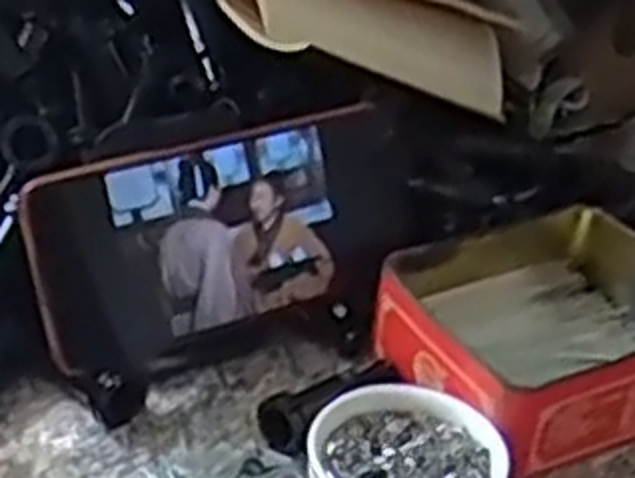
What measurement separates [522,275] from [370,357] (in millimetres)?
105

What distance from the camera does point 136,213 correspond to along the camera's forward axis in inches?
19.56

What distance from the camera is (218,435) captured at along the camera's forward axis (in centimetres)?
49.9

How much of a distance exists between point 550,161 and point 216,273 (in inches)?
9.63

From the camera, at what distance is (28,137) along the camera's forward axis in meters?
0.540

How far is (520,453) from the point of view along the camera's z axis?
47.5cm

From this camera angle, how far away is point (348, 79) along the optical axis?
0.604 metres

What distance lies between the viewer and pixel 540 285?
23.76 inches

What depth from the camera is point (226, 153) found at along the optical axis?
516 mm

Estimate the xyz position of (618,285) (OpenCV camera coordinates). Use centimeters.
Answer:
(13.9, 2.2, 58.4)

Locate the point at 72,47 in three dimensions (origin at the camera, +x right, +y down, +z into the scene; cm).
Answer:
(-11.5, -9.0, 58.9)

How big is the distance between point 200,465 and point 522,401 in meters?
0.127

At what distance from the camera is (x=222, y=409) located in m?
0.515

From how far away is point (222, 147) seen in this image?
0.514 meters

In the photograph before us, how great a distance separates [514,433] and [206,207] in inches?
6.04

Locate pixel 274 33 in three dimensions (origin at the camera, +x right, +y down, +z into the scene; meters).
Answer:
(-0.021, -0.097, 0.598)
